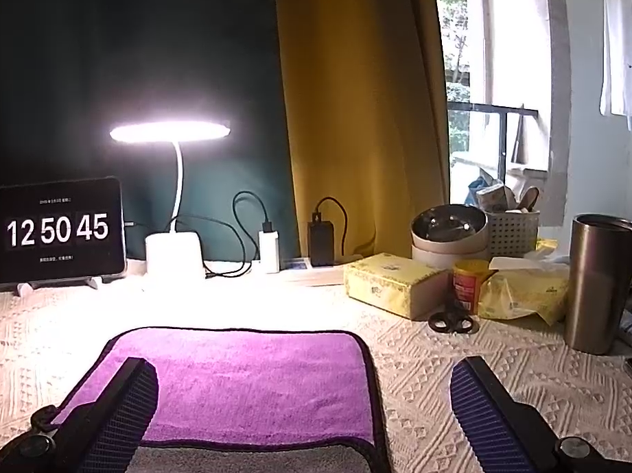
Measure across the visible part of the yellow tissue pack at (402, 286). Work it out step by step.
True span ≈ 15.2 cm
Edges: (344, 268), (445, 300)
Apparent span = sqrt((445 - 344)^2 + (300 - 268)^2) = 106 px
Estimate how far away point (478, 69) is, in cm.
232.3
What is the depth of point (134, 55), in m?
0.64
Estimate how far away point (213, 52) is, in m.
0.63
